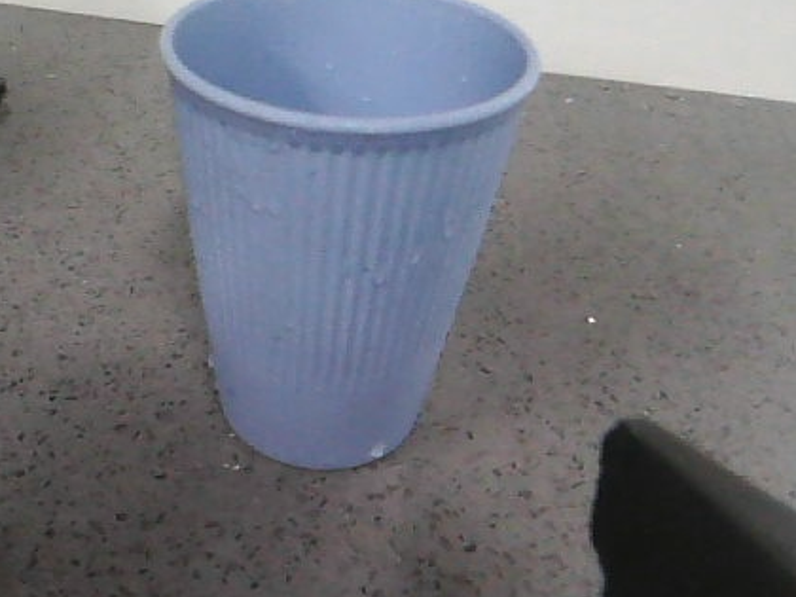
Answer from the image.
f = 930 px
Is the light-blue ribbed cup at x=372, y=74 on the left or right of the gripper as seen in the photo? right
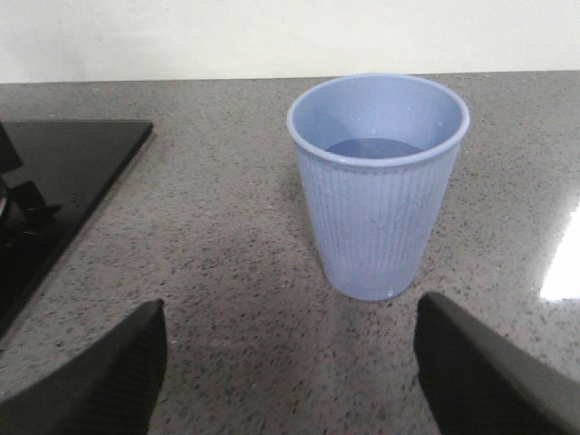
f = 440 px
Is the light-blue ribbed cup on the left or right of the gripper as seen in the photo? right
